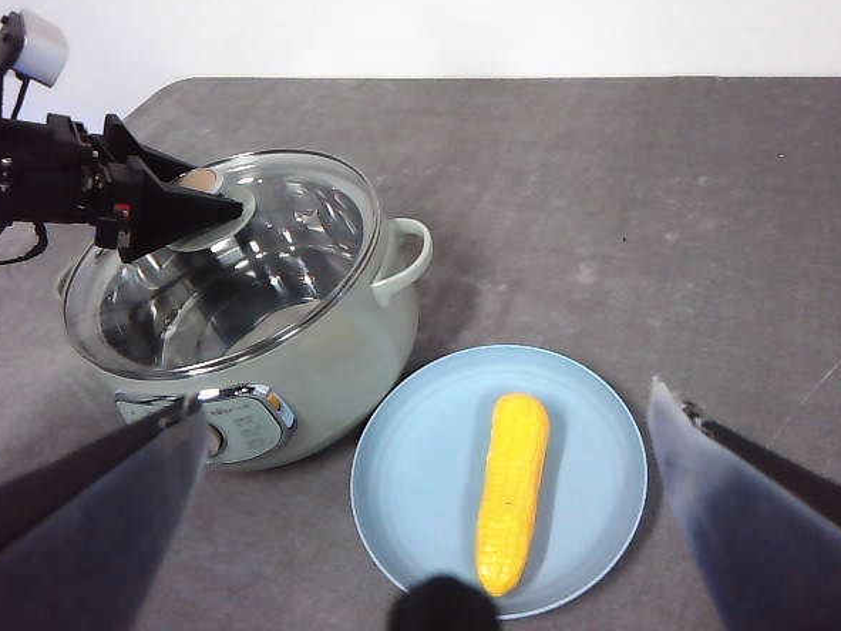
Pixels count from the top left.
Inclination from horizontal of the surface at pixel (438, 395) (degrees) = 29
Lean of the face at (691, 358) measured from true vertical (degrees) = 90
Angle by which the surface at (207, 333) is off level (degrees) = 46
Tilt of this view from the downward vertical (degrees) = 44
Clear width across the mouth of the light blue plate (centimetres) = 18.4
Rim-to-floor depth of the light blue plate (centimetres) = 1.8
